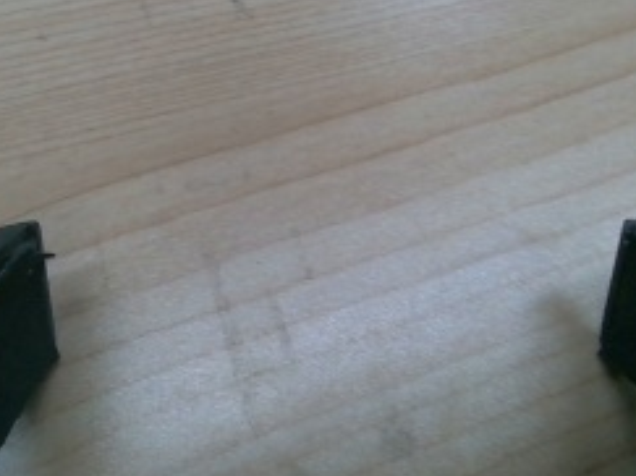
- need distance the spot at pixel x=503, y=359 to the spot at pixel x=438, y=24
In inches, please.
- 2.9 inches.
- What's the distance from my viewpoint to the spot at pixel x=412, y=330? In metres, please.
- 0.099 metres.
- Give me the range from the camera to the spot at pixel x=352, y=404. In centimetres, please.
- 9.3 centimetres.
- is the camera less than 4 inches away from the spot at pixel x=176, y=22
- No.
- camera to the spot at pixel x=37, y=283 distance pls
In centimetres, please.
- 7.6 centimetres.
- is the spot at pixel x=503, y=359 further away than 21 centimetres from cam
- No.
